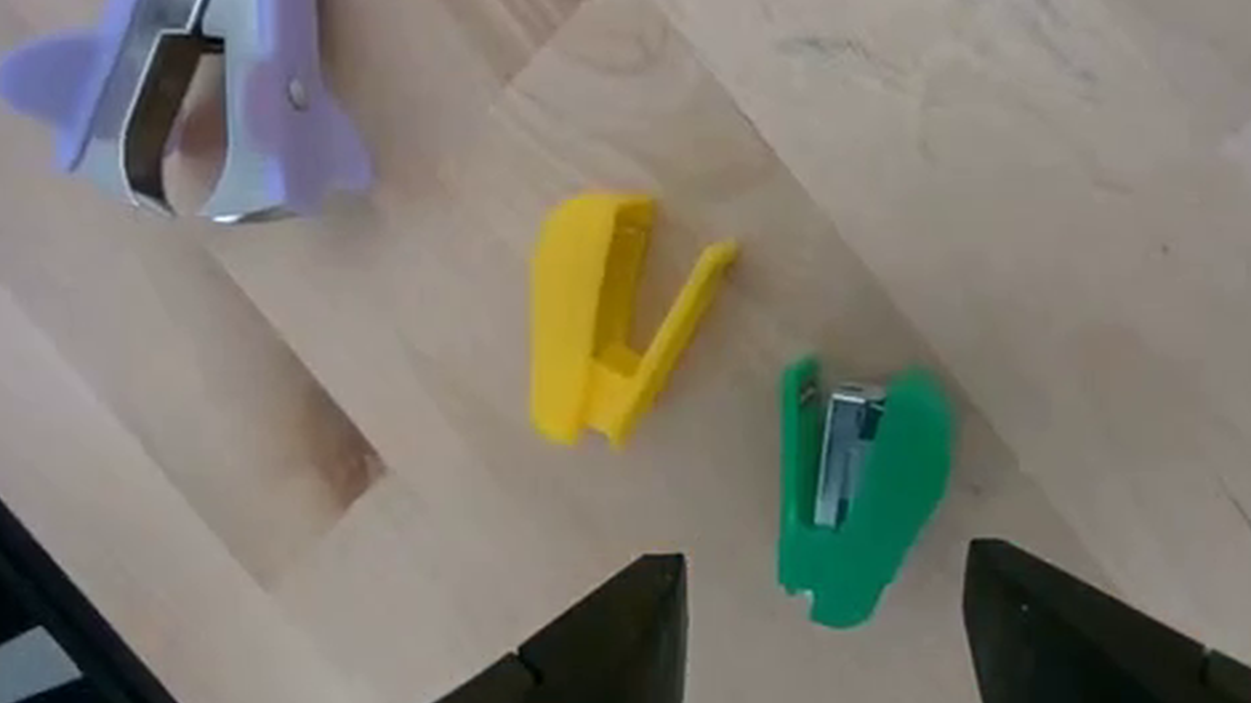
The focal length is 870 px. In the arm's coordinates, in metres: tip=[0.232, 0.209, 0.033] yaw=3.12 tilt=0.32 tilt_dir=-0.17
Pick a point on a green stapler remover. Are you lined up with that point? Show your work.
Green stapler remover: at (858, 485)
Going straight down, the gripper lands at: (855, 517)
Offset right in the image ≈ 0.000 m
Offset up in the image ≈ 0.004 m
Image right, in the arm's axes = (cos(yaw), sin(yaw)) = (cos(3.12), sin(3.12)) = (-1.000, 0.022)
Image up, in the arm's axes = (-sin(yaw), cos(yaw)) = (-0.022, -1.000)
Move = offset right × image right + offset up × image up = 0.000 × (-1.000, 0.022) + 0.004 × (-0.022, -1.000) = (0.000, -0.004) m
Target = tip + move = (0.232, 0.209) + (0.000, -0.004) = (0.232, 0.205) m
Length of the move = √(0.000² + (-0.004)²) = 0.004 m
Lined up (within 0.02 m)? 0.004 < 0.02, so yes
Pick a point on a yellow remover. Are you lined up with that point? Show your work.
Yellow remover: at (610, 318)
Going straight down, the gripper lands at: (855, 517)
Offset right in the image ≈ -0.040 m
Offset up in the image ≈ 0.026 m
Image right, in the arm's axes = (cos(yaw), sin(yaw)) = (cos(3.12), sin(3.12)) = (-1.000, 0.022)
Image up, in the arm's axes = (-sin(yaw), cos(yaw)) = (-0.022, -1.000)
Move = offset right × image right + offset up × image up = -0.040 × (-1.000, 0.022) + 0.026 × (-0.022, -1.000) = (0.039, -0.027) m
Target = tip + move = (0.232, 0.209) + (0.039, -0.027) = (0.271, 0.182) m
Length of the move = √(0.039² + (-0.027)²) = 0.047 m
Lined up (within 0.02 m)? 0.047 ≥ 0.02, so no
